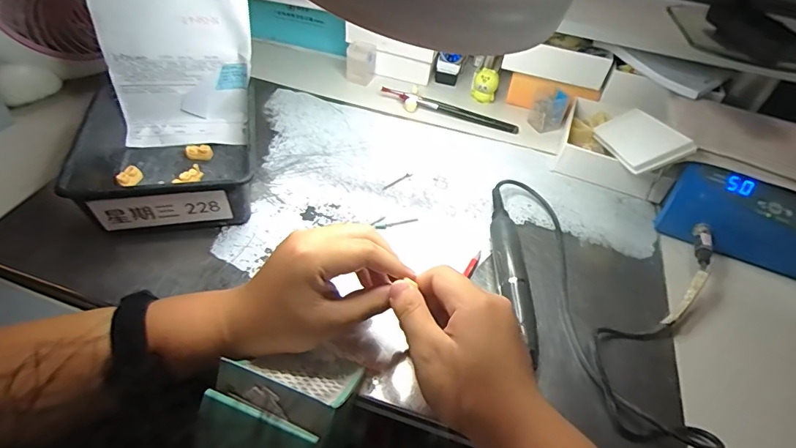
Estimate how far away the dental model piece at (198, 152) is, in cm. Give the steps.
Edges: (184, 152), (213, 152)
Real size ≈ 3.3 cm
Size in the image = 213 − 184 = 29 px
Focal length ≈ 450 px
Depth = focal length × real size ÷ size in the image = 450 × 3.3 ÷ 29 = 51.2 cm
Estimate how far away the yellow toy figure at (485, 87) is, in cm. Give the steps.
Edges: (484, 67), (484, 103)
Real size ≈ 5.0 cm
Size in the image = 103 − 67 = 36 px
Depth = focal length × real size ÷ size in the image = 450 × 5.0 ÷ 36 = 62.5 cm
